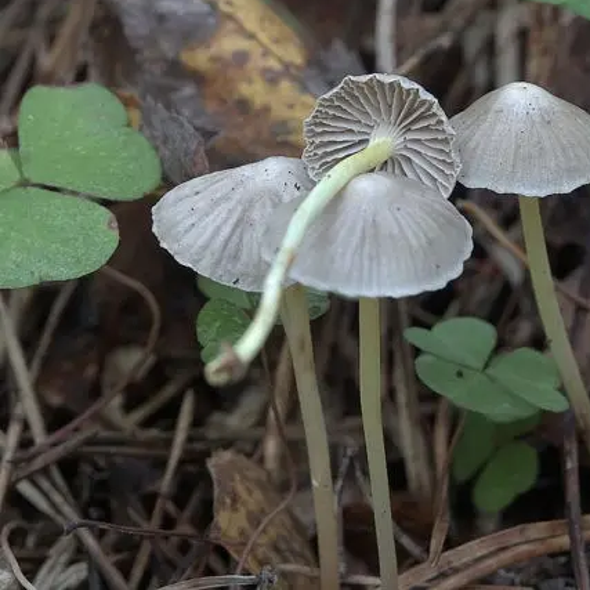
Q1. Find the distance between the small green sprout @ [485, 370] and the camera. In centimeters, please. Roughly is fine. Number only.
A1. 22

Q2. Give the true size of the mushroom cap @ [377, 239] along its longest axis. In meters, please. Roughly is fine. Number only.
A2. 0.02

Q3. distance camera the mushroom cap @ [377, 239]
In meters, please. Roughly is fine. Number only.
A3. 0.17

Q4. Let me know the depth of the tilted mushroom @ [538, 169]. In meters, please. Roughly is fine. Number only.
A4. 0.19

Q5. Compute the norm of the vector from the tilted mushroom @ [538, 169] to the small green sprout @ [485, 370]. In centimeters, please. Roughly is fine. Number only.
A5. 4

